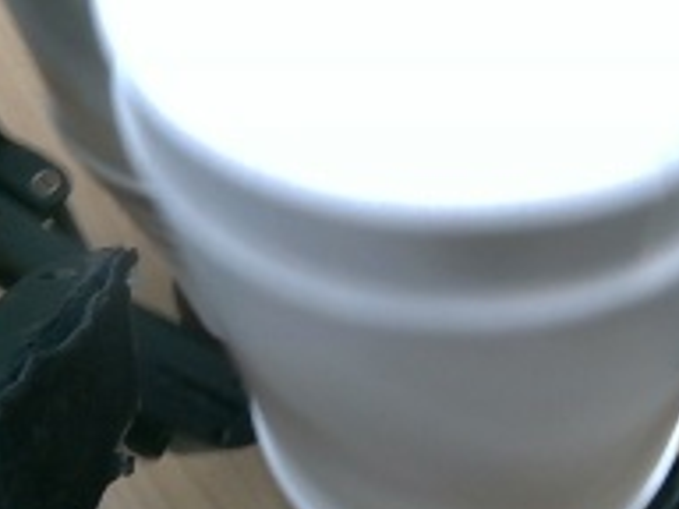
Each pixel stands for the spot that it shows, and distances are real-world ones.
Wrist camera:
Judging from the image, how far is pixel (196, 401) from pixel (72, 284)? Answer in a sentence. Answer: They're about 94 mm apart.
How far is pixel (51, 203) from me, looking through this camera? Answer in a sentence. Answer: It's roughly 162 mm from the lens.
how far away is pixel (30, 355) from the camera in this shot
Tell me briefly. Answer: Looks like 71 mm.
Guess how far pixel (79, 266) is from the lens. Answer in a sentence. Answer: I'd say 88 mm.
